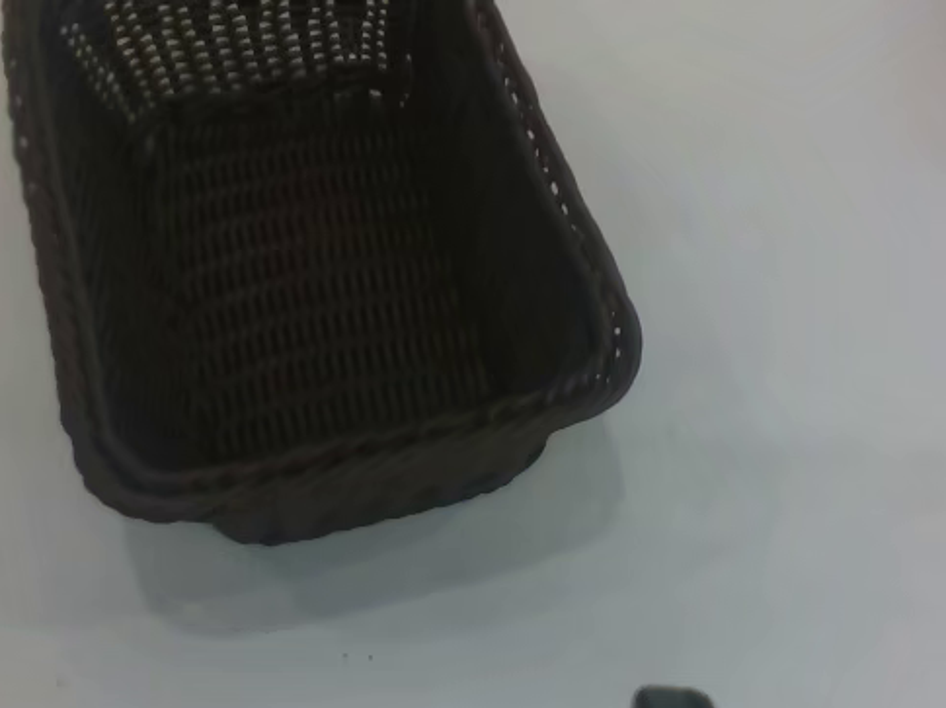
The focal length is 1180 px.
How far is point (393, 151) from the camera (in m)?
0.573
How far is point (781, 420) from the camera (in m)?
0.504
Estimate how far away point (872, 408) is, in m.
0.507
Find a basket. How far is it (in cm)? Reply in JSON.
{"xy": [297, 274], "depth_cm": 53.2}
